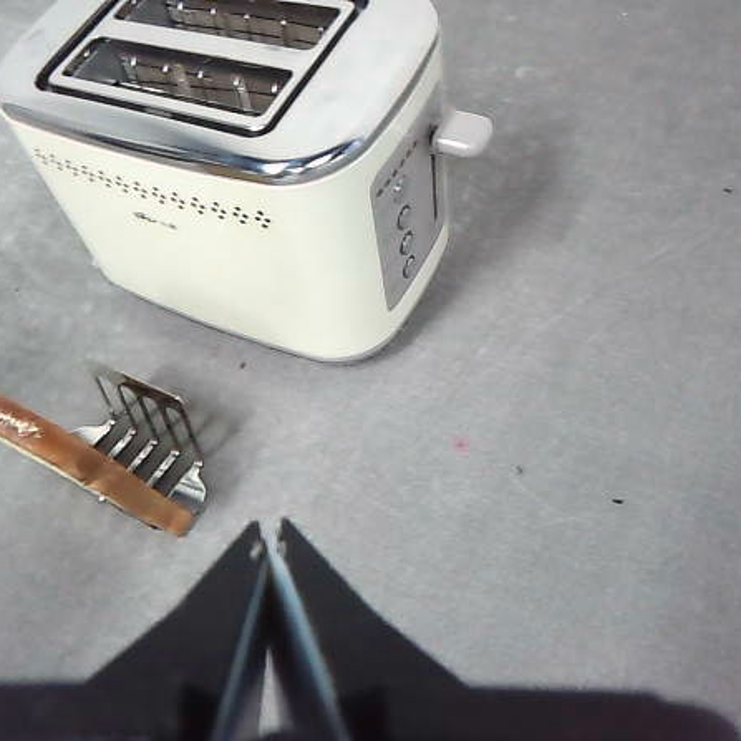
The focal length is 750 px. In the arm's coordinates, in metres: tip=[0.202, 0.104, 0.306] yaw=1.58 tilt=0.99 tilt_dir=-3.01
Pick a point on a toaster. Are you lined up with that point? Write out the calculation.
Toaster: pixel (257, 174)
Going straight down, the gripper lands: below the picture
Offset right in the picture: about -0.027 m
Offset up in the picture: about 0.243 m
Picture right, in the arm's axes = (cos(yaw), sin(yaw)) = (cos(1.58), sin(1.58)) = (-0.009, 1.000)
Picture up, in the arm's axes = (-sin(yaw), cos(yaw)) = (-1.000, -0.009)
Move = offset right * picture right + offset up * picture up = -0.027 * (-0.009, 1.000) + 0.243 * (-1.000, -0.009) = (-0.243, -0.029) m
Target = tip + move = (0.202, 0.104) + (-0.243, -0.029) = (-0.041, 0.075) m
Distance to move = sqrt((-0.243)^2 + (-0.029)^2) = 0.245 m
Lined up (within 0.02 m)? 0.245 >= 0.02, so no
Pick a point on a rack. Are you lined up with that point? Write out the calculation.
Rack: pixel (150, 441)
Going straight down, the gripper lands: below the picture
Offset right in the picture: about -0.131 m
Offset up in the picture: about 0.212 m
Picture right, in the arm's axes = (cos(yaw), sin(yaw)) = (cos(1.58), sin(1.58)) = (-0.009, 1.000)
Picture up, in the arm's axes = (-sin(yaw), cos(yaw)) = (-1.000, -0.009)
Move = offset right * picture right + offset up * picture up = -0.131 * (-0.009, 1.000) + 0.212 * (-1.000, -0.009) = (-0.211, -0.133) m
Target = tip + move = (0.202, 0.104) + (-0.211, -0.133) = (-0.009, -0.029) m
Distance to move = sqrt((-0.211)^2 + (-0.133)^2) = 0.249 m
Lined up (within 0.02 m)? 0.249 >= 0.02, so no
